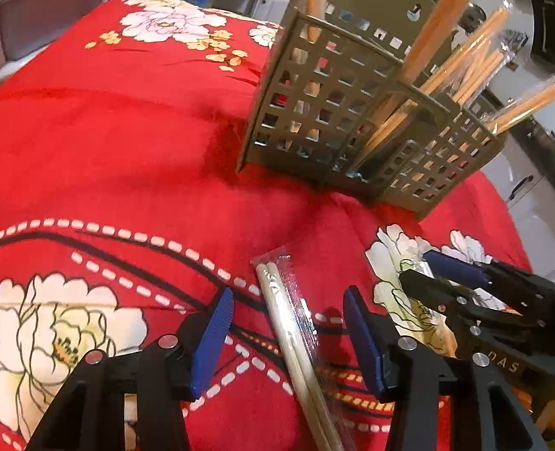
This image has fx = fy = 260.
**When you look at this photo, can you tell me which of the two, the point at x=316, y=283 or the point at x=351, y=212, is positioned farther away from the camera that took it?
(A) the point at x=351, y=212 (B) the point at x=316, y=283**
(A)

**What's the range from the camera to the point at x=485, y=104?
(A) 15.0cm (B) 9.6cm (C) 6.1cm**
(A)

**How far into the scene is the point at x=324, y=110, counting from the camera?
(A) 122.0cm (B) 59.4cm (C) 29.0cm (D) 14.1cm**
(D)

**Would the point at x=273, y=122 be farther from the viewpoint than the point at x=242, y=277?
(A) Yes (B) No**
(A)

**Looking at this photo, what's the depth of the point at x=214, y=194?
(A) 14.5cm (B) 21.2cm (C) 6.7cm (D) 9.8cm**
(A)

